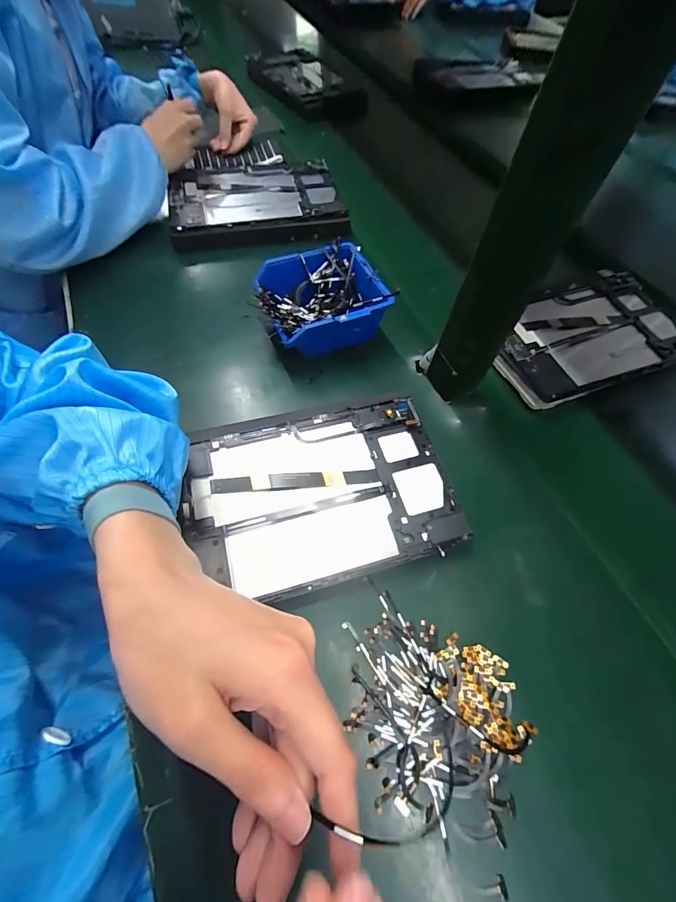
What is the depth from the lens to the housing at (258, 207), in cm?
55.1
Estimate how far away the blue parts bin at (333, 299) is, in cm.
42.6
